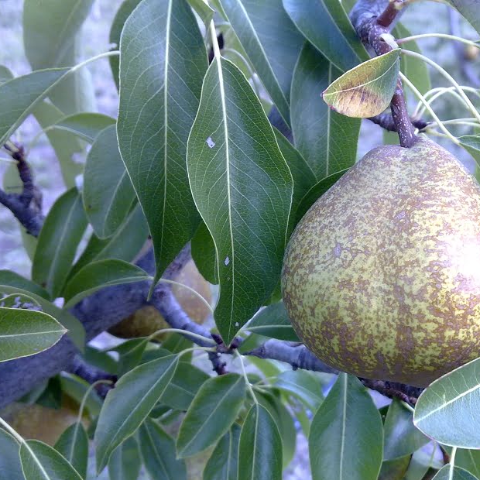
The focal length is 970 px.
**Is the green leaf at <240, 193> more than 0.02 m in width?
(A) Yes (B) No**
A

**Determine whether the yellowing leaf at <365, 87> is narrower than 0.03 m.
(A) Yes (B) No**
A

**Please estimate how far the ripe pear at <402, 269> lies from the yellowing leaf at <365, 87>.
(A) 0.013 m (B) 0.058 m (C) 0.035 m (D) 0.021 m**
B

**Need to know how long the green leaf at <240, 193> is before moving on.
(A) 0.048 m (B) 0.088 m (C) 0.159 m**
B

